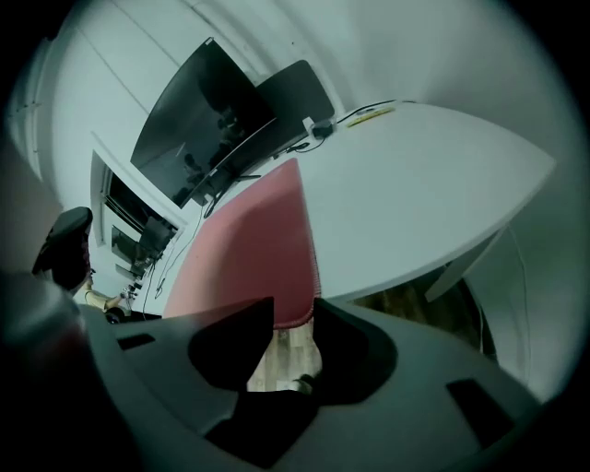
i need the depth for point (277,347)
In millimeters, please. Point (277,347) is at a depth of 785 mm.
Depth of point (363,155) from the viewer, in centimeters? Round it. Relative to the camera, point (363,155) sits at a depth of 21 cm.
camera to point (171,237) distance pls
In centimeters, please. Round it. From where the picture was taken, point (171,237) is about 75 cm away.
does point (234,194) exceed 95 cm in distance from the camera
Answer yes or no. no
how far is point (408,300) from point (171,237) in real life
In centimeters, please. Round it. The distance from point (171,237) to point (408,300) is 148 cm.
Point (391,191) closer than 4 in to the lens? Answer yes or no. no
